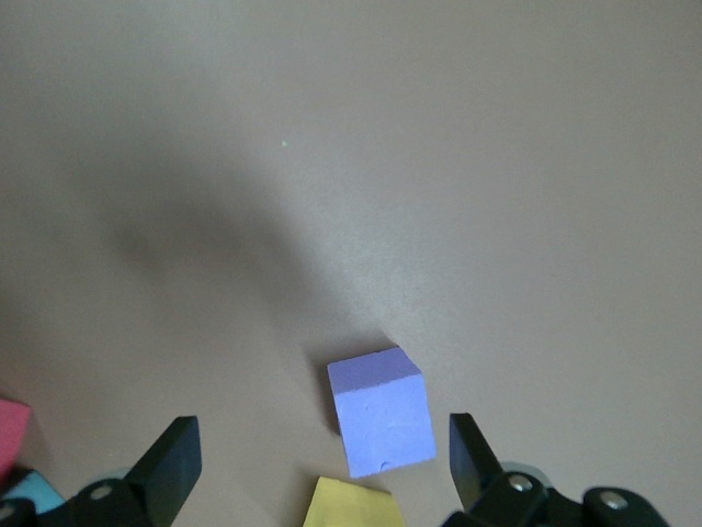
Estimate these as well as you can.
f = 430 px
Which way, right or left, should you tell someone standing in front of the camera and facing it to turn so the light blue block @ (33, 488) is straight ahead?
right

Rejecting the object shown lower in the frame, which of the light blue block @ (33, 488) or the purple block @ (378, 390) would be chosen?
the purple block

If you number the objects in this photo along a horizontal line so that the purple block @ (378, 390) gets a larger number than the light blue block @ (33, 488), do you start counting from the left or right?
left

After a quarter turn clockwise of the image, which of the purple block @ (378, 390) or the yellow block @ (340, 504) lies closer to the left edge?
the yellow block

